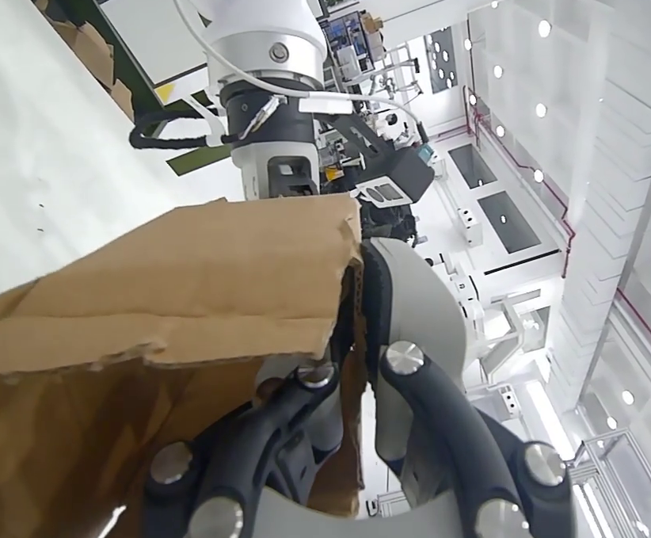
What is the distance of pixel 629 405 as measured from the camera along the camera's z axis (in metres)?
5.338

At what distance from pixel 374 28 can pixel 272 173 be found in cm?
607.3

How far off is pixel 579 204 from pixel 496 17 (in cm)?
323.2

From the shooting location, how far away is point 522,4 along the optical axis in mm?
4909

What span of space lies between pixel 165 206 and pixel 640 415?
23.065 ft

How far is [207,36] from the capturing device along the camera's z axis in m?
0.245

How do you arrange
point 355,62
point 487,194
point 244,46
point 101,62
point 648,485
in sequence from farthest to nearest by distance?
point 487,194 > point 355,62 > point 648,485 > point 101,62 > point 244,46

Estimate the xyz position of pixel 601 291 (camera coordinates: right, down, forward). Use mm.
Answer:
(3949, 334, 5043)

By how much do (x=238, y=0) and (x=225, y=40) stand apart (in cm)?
2.5

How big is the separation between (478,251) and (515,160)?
5.564 ft

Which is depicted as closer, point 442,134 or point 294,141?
point 294,141

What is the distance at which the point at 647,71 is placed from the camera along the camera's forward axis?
3218 mm

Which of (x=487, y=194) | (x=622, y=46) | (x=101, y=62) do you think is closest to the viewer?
(x=101, y=62)

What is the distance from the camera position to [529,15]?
4822mm

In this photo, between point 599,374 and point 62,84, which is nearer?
point 62,84

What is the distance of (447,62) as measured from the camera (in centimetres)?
664.8

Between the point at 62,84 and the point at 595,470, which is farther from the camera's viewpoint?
the point at 595,470

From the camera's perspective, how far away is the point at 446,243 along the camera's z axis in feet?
21.544

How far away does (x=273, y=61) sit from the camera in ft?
0.781

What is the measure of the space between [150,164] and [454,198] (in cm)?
658.9

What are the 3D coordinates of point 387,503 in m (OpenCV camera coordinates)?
(0.452, 1.794, 2.864)

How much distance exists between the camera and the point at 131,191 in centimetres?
48.6

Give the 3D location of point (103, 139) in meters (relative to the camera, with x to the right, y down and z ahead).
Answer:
(-0.257, -0.149, 0.470)
